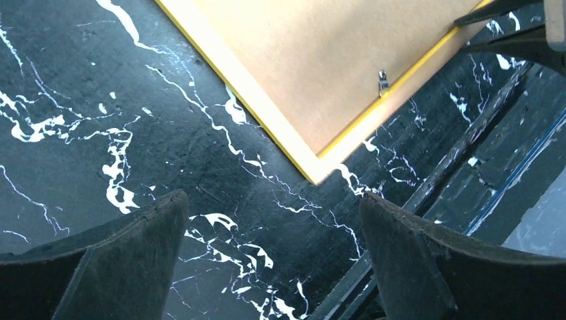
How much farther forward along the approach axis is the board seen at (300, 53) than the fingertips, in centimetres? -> The board seen at (300, 53): 12.4 cm.
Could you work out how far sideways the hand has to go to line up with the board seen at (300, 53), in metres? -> 0.019 m right, more or less.
